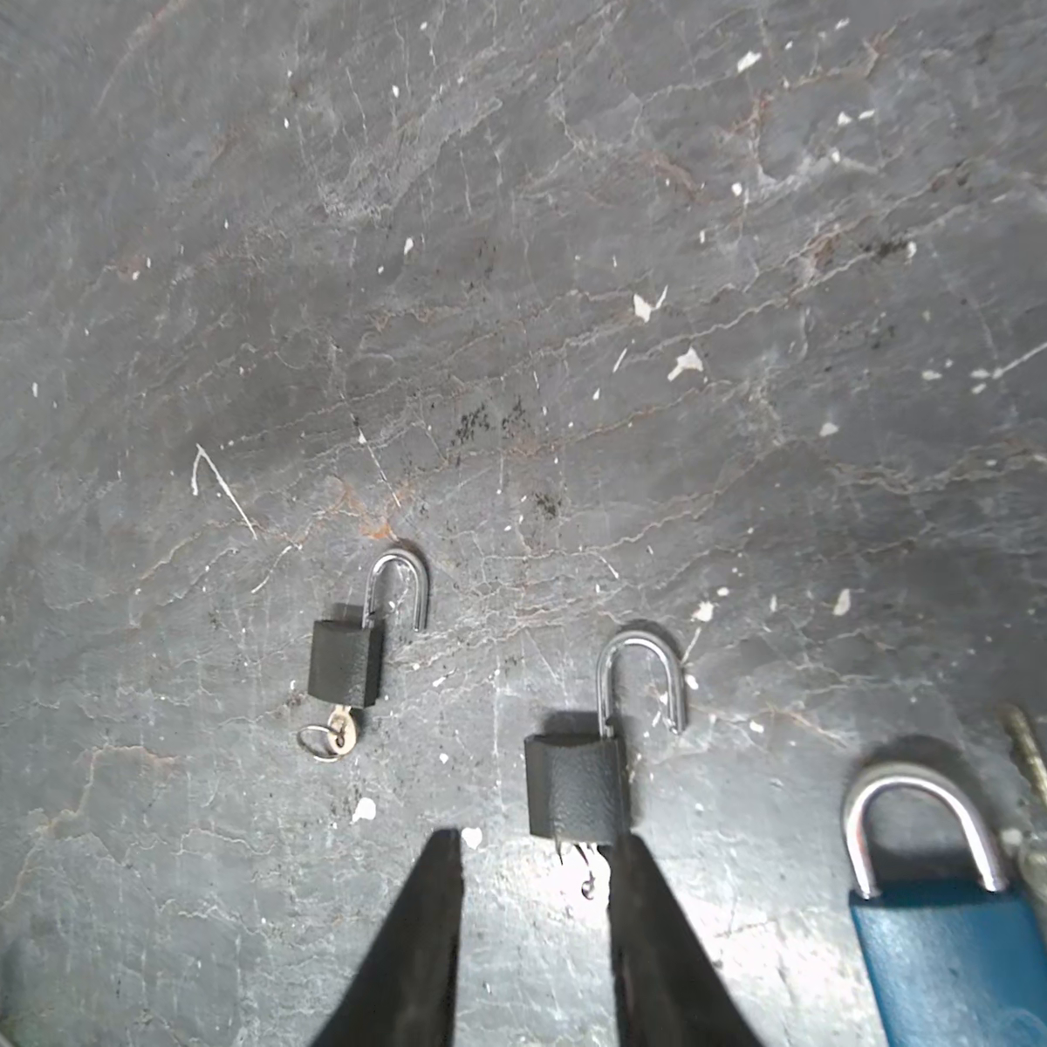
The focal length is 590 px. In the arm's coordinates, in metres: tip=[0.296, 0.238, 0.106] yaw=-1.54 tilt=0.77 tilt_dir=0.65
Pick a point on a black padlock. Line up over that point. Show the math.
Black padlock: pixel (573, 786)
Spot straight below the gripper: (683, 741)
Offset right in the image ~ -0.030 m
Offset up in the image ~ -0.013 m
Image right, in the arm's axes = (cos(yaw), sin(yaw)) = (cos(-1.54), sin(-1.54)) = (0.031, -1.000)
Image up, in the arm's axes = (-sin(yaw), cos(yaw)) = (1.000, 0.031)
Move = offset right * image right + offset up * image up = -0.030 * (0.031, -1.000) + (-0.013) * (1.000, 0.031) = (-0.014, 0.030) m
Target = tip + move = (0.296, 0.238) + (-0.014, 0.030) = (0.282, 0.268) m
Distance to move = sqrt((-0.014)**2 + 0.030**2) = 0.033 m
Lined up already (within 0.02 m)? 0.033 >= 0.02, so no
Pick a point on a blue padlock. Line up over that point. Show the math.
Blue padlock: pixel (954, 961)
Spot straight below the gripper: (683, 741)
Offset right in the image ~ 0.064 m
Offset up in the image ~ -0.037 m
Image right, in the arm's axes = (cos(yaw), sin(yaw)) = (cos(-1.54), sin(-1.54)) = (0.031, -1.000)
Image up, in the arm's axes = (-sin(yaw), cos(yaw)) = (1.000, 0.031)
Move = offset right * image right + offset up * image up = 0.064 * (0.031, -1.000) + (-0.037) * (1.000, 0.031) = (-0.035, -0.065) m
Target = tip + move = (0.296, 0.238) + (-0.035, -0.065) = (0.261, 0.173) m
Distance to move = sqrt((-0.035)**2 + (-0.065)**2) = 0.074 m
Lined up already (within 0.02 m)? 0.074 >= 0.02, so no
